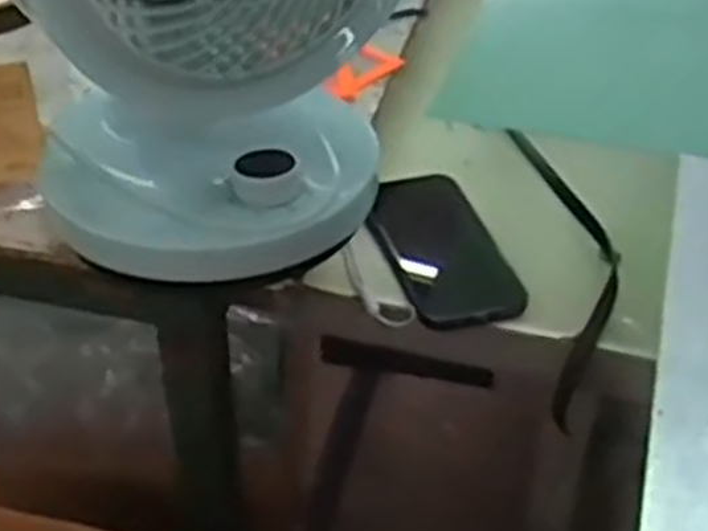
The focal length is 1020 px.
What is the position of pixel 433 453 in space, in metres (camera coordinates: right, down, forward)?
(0.111, 0.262, 1.416)

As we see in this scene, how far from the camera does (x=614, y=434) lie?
3.535 feet

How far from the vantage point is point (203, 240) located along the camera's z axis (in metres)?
0.53

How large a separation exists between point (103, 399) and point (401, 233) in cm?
34.3

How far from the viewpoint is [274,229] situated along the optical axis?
0.55 m

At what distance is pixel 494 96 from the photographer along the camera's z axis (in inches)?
38.76

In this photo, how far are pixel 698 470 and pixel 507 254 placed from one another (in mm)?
294

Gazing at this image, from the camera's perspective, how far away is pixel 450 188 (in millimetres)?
742

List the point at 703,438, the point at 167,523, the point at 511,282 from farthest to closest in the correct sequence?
the point at 167,523, the point at 511,282, the point at 703,438

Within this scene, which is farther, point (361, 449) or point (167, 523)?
point (361, 449)

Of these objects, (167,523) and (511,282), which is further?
(167,523)

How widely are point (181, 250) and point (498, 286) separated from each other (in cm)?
21.8

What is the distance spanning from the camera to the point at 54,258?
57.4 cm

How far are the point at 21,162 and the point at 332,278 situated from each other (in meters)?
0.20

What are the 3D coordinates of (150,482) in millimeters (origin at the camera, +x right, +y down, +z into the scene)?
(-166, 177, 823)

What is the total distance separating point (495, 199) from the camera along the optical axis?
73.0cm

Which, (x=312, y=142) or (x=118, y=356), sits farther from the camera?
(x=118, y=356)

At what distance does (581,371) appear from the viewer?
2.092ft

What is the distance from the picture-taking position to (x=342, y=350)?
0.68 m

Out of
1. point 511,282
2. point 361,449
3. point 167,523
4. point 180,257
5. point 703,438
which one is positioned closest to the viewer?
point 703,438

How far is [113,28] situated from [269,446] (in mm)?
473

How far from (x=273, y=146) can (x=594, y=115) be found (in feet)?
1.46

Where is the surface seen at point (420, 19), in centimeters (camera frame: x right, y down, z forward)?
(5.2, -19.5, 83.1)
